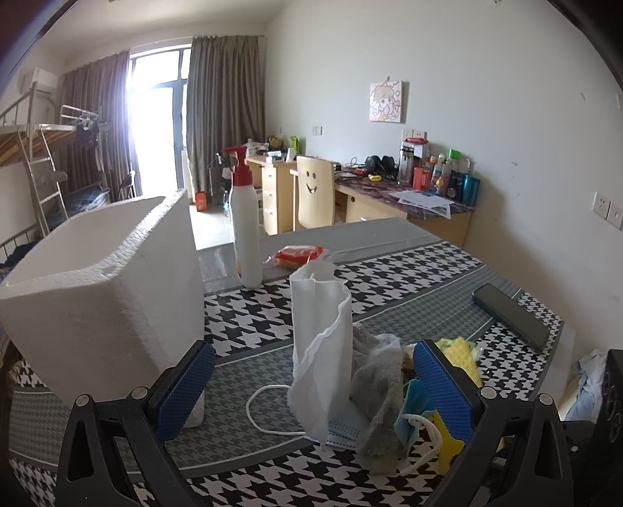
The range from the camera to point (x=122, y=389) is 0.11 meters.
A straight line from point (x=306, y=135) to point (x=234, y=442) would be 2.58 meters long.
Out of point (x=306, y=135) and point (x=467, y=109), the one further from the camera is point (x=306, y=135).
